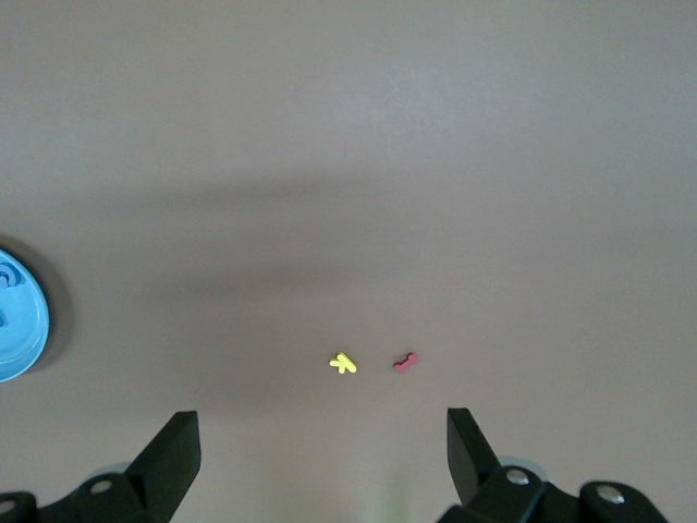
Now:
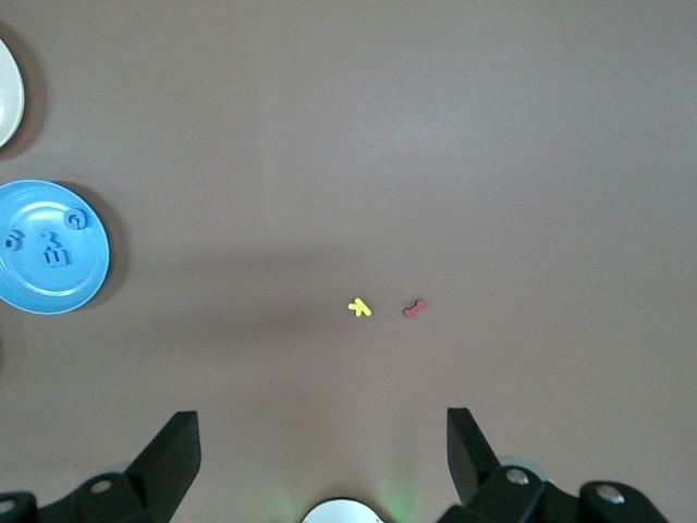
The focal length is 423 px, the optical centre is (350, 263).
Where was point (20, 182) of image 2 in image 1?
out of view
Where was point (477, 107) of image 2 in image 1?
[480, 131]
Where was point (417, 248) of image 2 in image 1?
[408, 297]
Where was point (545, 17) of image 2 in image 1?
[566, 17]
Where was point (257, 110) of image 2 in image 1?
[211, 141]
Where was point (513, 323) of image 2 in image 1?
[518, 374]
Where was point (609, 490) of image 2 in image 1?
on the gripper
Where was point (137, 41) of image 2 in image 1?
[55, 58]
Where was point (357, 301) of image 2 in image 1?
[340, 357]
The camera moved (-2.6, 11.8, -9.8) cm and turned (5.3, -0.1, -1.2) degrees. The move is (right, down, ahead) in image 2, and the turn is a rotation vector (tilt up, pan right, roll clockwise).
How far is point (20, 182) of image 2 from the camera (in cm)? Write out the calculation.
In image 1: out of view, so can't triangulate
Estimated depth ≈ 59.1 cm
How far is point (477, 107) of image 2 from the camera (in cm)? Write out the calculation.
In image 1: (480, 131)
Lens distortion: small
With the camera's turn undone = (480, 131) rotated by (-5.3, 0.1, 1.2) degrees = (480, 175)
Shift in y = 175 - 107 = 68 px
Pixels from centre = 175 - 263 = -88 px
Depth = (focal length * move down - pixels from centre * move ahead) / shift = (423 * 11.8 - (-88) * (-9.8)) / 68 = (4991.4 - 862.4) / 68 = 4129 / 68 = 60.7 cm
